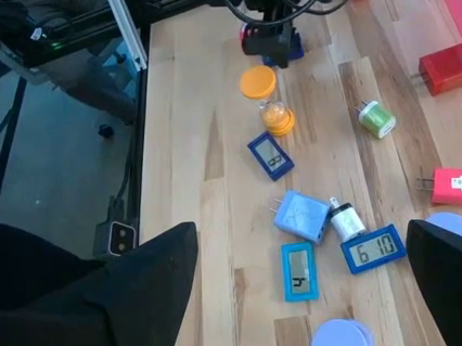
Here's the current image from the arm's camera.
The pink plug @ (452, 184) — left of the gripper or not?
Nope
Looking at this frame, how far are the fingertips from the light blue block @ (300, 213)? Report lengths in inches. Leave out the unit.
11.7
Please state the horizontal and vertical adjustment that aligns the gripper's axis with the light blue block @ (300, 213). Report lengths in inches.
right: 0.7, down: 5.1
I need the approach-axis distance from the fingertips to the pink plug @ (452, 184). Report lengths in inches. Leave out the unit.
9.4
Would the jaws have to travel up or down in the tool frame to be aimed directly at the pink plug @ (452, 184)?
down
